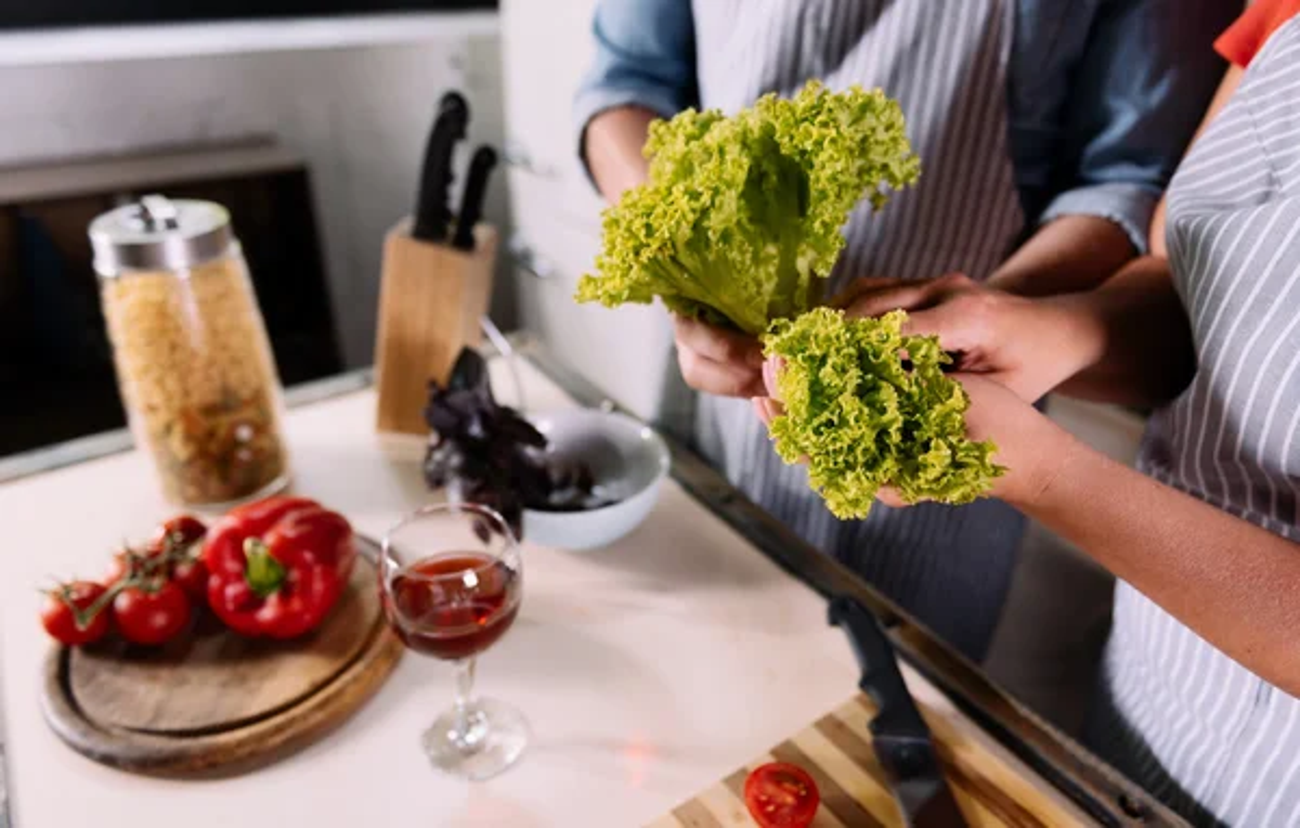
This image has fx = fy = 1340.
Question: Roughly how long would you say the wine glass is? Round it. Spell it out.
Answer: Eighteen centimetres.

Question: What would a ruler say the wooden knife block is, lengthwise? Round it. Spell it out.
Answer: Nineteen centimetres.

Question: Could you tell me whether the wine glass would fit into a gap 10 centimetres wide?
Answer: Yes.

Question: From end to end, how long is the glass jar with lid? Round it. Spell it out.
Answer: Twenty-five centimetres.

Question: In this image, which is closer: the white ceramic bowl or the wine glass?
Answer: The wine glass.

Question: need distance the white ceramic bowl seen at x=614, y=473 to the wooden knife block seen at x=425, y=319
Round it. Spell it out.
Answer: Twenty-two centimetres.

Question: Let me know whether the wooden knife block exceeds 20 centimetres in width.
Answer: No.

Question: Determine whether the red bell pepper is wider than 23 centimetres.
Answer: No.

